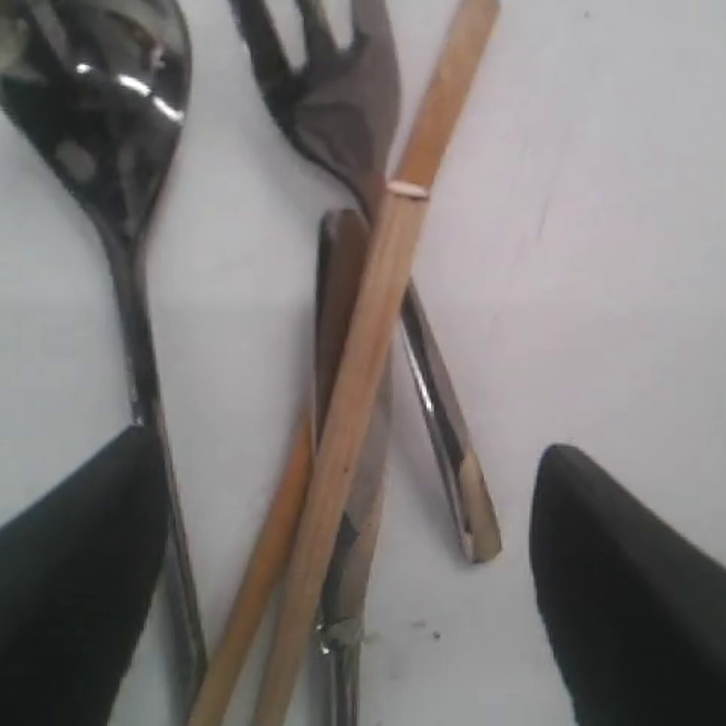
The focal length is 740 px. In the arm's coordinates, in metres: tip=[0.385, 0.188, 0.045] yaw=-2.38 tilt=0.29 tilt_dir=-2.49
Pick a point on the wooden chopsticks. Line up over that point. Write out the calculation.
Wooden chopsticks: pixel (377, 335)
Where the gripper would land: (308, 428)
Error right in the picture ≈ 0.012 m
Error up in the picture ≈ 0.022 m
Picture right, in the arm's axes = (cos(yaw), sin(yaw)) = (cos(-2.38), sin(-2.38)) = (-0.724, -0.690)
Picture up, in the arm's axes = (-sin(yaw), cos(yaw)) = (0.690, -0.724)
Move = error right · picture right + error up · picture up = 0.012 · (-0.724, -0.690) + 0.022 · (0.690, -0.724) = (0.006, -0.024) m
New position = tip + move = (0.385, 0.188) + (0.006, -0.024) = (0.391, 0.164) m
Length of the move = √(0.006² + (-0.024)²) = 0.025 m
Lined up before moving (within 0.02 m)? 0.025 ≥ 0.02, so no
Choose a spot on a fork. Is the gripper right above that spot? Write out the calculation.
Fork: pixel (333, 91)
Where the gripper would land: (308, 428)
Error right in the picture ≈ 0.006 m
Error up in the picture ≈ 0.065 m
Picture right, in the arm's axes = (cos(yaw), sin(yaw)) = (cos(-2.38), sin(-2.38)) = (-0.724, -0.690)
Picture up, in the arm's axes = (-sin(yaw), cos(yaw)) = (0.690, -0.724)
Move = error right · picture right + error up · picture up = 0.006 · (-0.724, -0.690) + 0.065 · (0.690, -0.724) = (0.041, -0.051) m
New position = tip + move = (0.385, 0.188) + (0.041, -0.051) = (0.426, 0.137) m
Length of the move = √(0.041² + (-0.051)²) = 0.065 m
Lined up (within 0.02 m)? 0.065 ≥ 0.02, so no
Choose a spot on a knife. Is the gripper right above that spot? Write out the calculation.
Knife: pixel (342, 288)
Where the gripper would land: (308, 428)
Error right in the picture ≈ 0.006 m
Error up in the picture ≈ 0.030 m
Picture right, in the arm's axes = (cos(yaw), sin(yaw)) = (cos(-2.38), sin(-2.38)) = (-0.724, -0.690)
Picture up, in the arm's axes = (-sin(yaw), cos(yaw)) = (0.690, -0.724)
Move = error right · picture right + error up · picture up = 0.006 · (-0.724, -0.690) + 0.030 · (0.690, -0.724) = (0.016, -0.026) m
New position = tip + move = (0.385, 0.188) + (0.016, -0.026) = (0.401, 0.162) m
Length of the move = √(0.016² + (-0.026)²) = 0.031 m
Lined up (within 0.02 m)? 0.031 ≥ 0.02, so no
